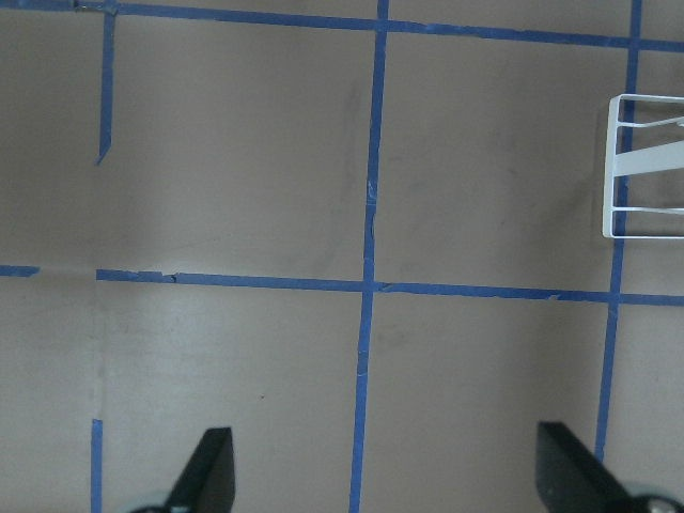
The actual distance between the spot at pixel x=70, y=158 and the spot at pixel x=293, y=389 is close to 294 mm.
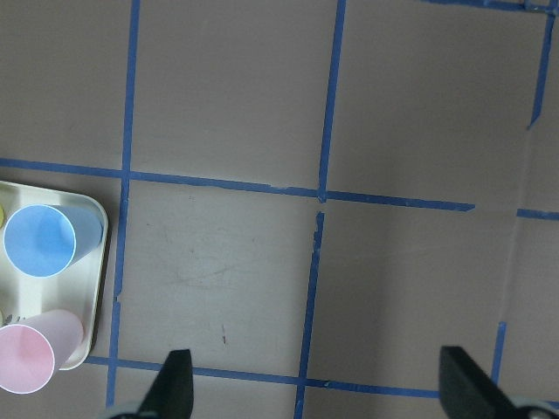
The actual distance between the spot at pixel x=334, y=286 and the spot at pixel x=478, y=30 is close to 348 mm.
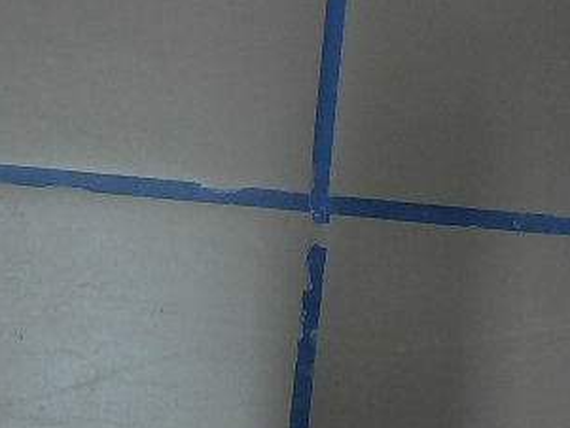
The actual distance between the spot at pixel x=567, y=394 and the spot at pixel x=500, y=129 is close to 147 mm.
